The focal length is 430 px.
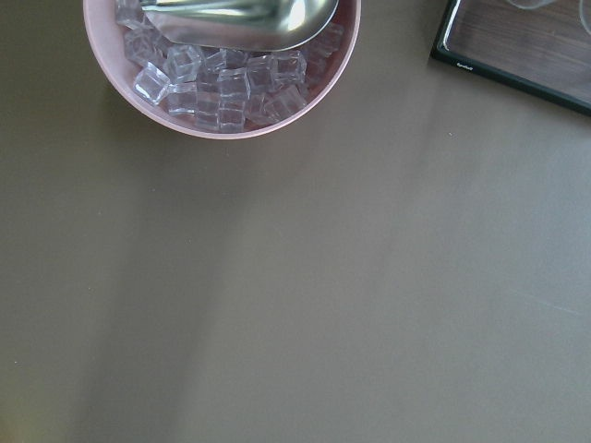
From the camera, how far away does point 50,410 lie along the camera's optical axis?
38.8cm

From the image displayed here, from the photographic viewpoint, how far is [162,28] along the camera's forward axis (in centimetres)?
32.9

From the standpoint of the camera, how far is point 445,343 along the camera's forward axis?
1.332 ft

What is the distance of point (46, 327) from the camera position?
390 millimetres

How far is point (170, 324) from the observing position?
1.296 feet

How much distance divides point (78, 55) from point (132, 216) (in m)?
0.158

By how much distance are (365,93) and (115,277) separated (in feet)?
0.951

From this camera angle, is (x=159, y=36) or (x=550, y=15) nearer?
(x=159, y=36)

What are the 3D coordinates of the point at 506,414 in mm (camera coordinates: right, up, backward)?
(201, -186, -407)

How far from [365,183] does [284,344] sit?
17.0cm

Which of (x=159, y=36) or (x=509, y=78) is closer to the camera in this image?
(x=159, y=36)

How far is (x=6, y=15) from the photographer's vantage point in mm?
394

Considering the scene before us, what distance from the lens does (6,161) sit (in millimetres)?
391

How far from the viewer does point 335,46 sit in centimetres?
33.7

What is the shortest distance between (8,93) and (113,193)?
0.133 metres

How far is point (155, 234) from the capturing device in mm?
396

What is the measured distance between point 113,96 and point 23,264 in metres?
0.175

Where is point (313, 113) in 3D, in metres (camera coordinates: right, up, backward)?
(0.016, 0.102, -0.405)

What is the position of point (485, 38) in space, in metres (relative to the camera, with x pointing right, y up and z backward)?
(0.181, 0.175, -0.409)

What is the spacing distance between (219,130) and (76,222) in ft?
0.547
